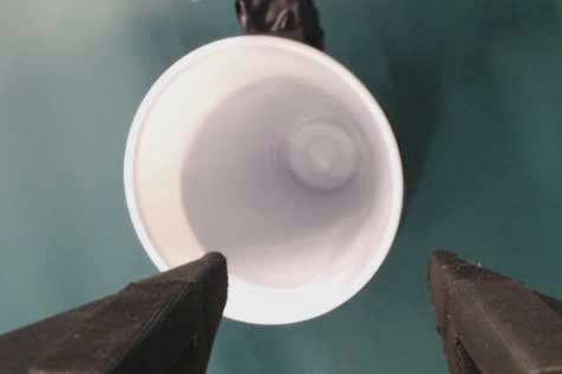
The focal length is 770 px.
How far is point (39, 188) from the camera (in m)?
0.319
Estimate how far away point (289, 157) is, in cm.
29.4
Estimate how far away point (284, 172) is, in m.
0.293
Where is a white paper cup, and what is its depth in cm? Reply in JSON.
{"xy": [263, 162], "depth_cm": 28.1}
